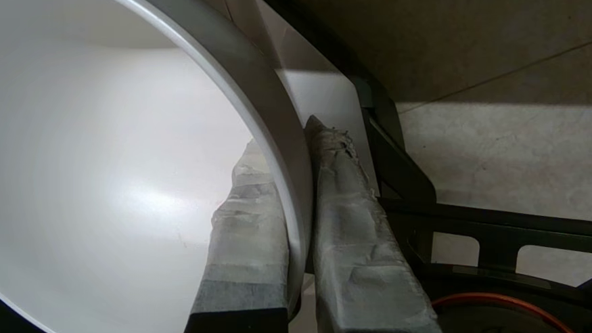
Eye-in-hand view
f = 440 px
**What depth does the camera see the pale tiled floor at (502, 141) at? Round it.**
61 cm

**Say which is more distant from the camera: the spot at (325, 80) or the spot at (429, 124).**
The spot at (429, 124)

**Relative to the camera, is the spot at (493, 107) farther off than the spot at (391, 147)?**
Yes

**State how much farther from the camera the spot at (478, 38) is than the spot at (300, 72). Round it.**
16 cm

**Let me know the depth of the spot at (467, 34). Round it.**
58 cm

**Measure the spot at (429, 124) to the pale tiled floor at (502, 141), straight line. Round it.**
10 cm

